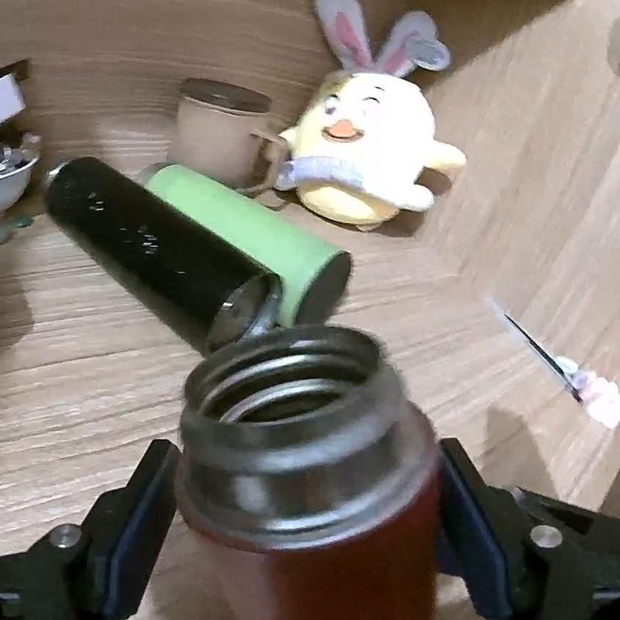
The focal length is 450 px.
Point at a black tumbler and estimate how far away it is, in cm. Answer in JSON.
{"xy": [209, 291], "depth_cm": 22.9}
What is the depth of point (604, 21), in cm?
28.5
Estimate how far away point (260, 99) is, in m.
0.395
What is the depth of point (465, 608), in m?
0.179
